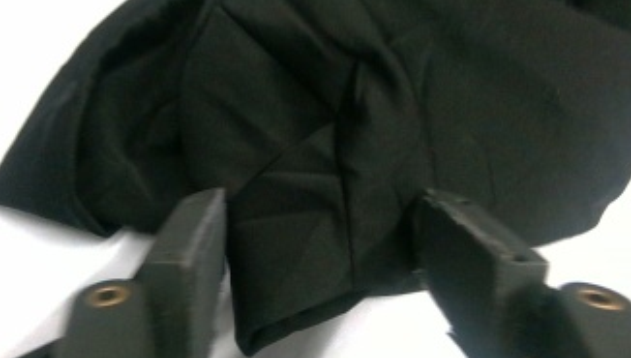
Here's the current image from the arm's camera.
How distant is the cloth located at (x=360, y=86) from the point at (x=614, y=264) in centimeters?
14.6 centimetres

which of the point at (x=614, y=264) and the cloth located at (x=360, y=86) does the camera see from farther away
The point at (x=614, y=264)

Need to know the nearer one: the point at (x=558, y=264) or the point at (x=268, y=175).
The point at (x=268, y=175)

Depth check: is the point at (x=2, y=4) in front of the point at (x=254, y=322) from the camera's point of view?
No

